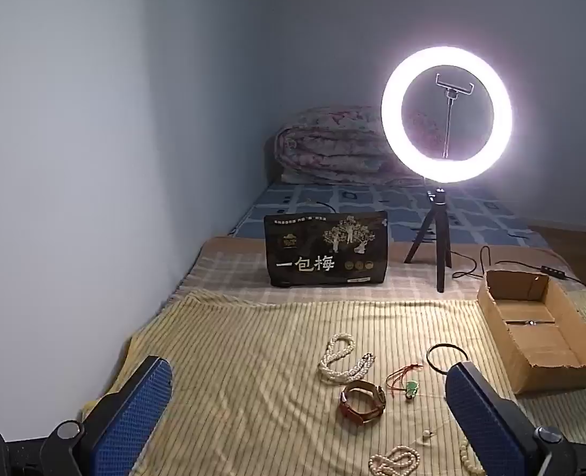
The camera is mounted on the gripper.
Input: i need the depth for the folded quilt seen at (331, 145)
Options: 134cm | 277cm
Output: 134cm
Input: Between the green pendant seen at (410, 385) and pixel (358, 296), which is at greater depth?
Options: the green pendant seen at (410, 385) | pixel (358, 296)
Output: pixel (358, 296)
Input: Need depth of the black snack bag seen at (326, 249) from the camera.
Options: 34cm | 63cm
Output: 63cm
